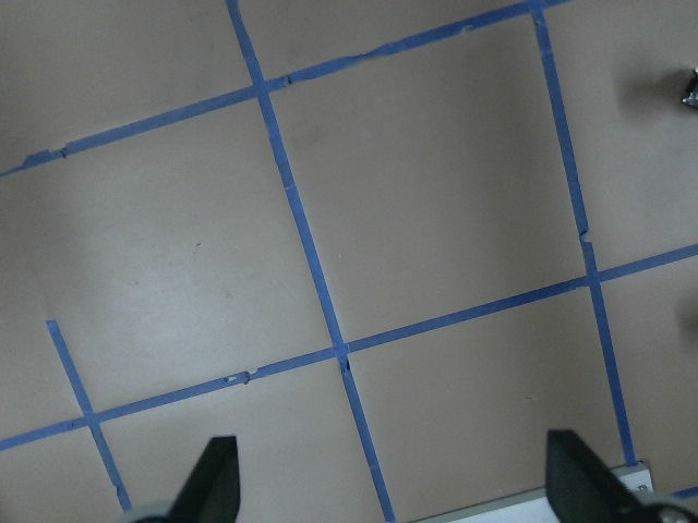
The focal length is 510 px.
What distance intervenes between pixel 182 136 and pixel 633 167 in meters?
0.390

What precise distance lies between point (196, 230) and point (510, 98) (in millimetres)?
294

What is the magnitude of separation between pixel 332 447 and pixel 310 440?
0.072 ft

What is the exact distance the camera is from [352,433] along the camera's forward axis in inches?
19.08

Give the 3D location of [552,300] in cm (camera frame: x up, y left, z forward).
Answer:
(-3.5, -18.3, 46.2)

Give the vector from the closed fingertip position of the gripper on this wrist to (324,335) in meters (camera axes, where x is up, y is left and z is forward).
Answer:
(-0.010, 0.036, 0.306)

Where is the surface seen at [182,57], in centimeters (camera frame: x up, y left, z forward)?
(17.0, 14.0, 42.1)

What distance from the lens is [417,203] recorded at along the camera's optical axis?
0.445 meters

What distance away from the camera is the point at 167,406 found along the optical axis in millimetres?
478

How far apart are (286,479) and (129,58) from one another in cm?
40.7

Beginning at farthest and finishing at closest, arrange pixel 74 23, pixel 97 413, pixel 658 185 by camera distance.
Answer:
1. pixel 97 413
2. pixel 658 185
3. pixel 74 23

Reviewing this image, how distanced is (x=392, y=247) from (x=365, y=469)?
8.59 inches

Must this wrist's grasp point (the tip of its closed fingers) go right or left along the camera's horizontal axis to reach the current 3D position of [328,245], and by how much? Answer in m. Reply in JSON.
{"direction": "left", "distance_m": 0.032}

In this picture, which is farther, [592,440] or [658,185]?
[592,440]

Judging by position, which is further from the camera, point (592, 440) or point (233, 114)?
point (592, 440)

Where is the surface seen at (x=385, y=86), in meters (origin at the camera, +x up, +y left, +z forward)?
(0.147, -0.029, 0.427)

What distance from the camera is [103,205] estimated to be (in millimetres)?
443

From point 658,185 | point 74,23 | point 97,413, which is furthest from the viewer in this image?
point 97,413

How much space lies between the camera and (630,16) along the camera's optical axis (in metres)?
0.418

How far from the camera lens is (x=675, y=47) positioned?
16.62 inches

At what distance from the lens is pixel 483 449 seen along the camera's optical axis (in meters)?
0.489

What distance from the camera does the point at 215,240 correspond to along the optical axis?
1.476 ft

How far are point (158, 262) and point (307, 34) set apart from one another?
23.4 cm

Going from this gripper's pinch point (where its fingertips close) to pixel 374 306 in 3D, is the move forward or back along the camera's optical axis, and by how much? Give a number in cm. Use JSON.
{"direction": "forward", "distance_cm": 30.2}

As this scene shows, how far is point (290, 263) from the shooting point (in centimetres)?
45.4

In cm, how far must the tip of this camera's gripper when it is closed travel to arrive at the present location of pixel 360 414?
33.3

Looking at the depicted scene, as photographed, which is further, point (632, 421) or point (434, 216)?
point (632, 421)
